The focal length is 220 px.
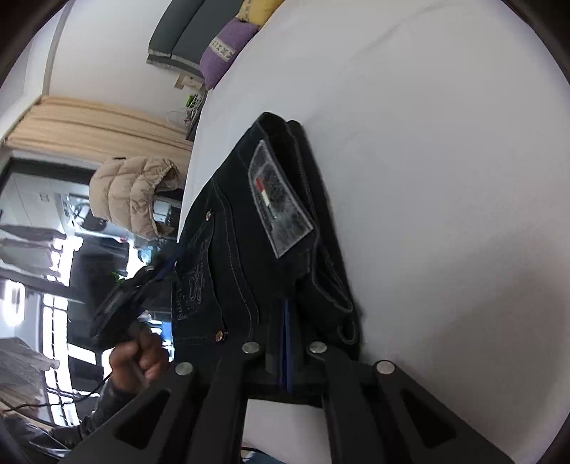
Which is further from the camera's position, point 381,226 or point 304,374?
point 381,226

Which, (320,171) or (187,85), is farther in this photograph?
(187,85)

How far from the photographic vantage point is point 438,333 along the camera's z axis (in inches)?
3.11

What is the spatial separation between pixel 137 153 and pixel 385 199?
6.849 feet

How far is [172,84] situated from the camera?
5.368 feet

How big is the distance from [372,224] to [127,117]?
8.585 feet

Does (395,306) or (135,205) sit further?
(135,205)

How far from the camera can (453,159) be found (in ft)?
0.276

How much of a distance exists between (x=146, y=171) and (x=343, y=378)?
1.757 meters

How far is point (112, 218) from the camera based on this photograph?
1.182m

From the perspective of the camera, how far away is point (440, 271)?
0.086 m

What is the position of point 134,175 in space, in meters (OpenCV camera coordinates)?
(-1.096, -0.530, 1.288)

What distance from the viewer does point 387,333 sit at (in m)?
0.101

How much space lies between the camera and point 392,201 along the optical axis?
4.49 inches

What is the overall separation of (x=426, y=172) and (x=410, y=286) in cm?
6.3

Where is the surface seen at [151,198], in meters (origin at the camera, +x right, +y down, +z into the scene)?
(-0.930, -0.348, 1.331)

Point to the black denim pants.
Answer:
(249,243)

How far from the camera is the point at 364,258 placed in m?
0.123
